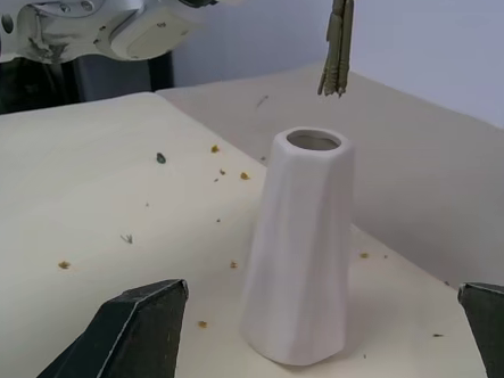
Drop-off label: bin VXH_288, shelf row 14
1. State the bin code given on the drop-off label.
VXH_288
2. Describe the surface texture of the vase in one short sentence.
It has smooth, faceted sides with long angled planes.
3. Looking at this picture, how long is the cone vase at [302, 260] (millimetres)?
148
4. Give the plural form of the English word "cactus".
Cacti (or cactuses)
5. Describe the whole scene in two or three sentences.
A white faceted vase stands on a pale table scattered with small bits of dried plant debris. A bundle of stems hangs in from the top of the frame, and part of a white robot arm is visible at the upper left. Dark gripper fingers show at the lower edges of the view.
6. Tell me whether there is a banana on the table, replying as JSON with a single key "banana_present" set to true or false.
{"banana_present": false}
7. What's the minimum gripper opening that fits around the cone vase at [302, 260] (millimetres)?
60
